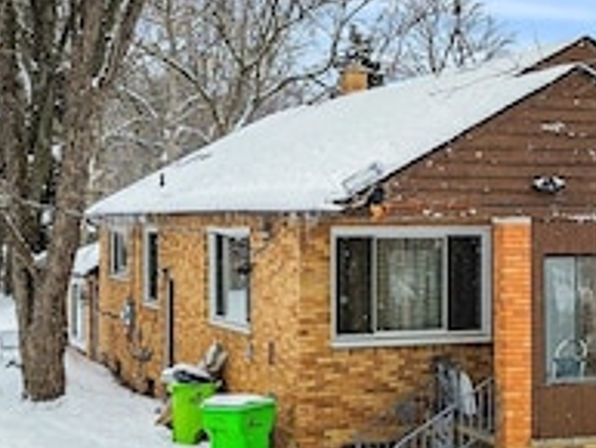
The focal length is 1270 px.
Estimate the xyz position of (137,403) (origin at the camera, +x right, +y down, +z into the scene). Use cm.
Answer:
(-226, 255, 1861)

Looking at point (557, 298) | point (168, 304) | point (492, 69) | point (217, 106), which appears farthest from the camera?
point (217, 106)

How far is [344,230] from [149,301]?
25.2ft

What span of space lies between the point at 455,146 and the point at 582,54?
3.83 metres

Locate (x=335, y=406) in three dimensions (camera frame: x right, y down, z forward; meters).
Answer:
(0.38, 1.79, 12.57)

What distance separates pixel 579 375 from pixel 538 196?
1700 millimetres

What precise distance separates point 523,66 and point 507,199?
9.17ft

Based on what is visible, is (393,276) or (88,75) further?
(88,75)

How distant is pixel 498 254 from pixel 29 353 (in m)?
9.23

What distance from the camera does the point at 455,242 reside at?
12866 mm

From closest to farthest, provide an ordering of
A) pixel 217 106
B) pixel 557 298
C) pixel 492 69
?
pixel 557 298 → pixel 492 69 → pixel 217 106

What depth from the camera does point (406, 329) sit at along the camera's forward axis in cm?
1284

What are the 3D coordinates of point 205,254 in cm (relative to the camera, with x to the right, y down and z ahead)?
(-114, 39, 1624)

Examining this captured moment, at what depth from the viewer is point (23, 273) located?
19.0 meters

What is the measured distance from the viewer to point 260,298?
13.5 metres

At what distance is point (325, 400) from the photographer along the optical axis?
12539 millimetres

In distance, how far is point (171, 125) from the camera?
118 ft

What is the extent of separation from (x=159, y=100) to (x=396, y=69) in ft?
24.4

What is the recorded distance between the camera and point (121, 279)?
2214cm

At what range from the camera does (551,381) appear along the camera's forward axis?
11.5 metres

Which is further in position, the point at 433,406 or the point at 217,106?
the point at 217,106

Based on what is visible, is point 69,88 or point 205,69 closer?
point 69,88

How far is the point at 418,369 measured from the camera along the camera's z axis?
1278 cm
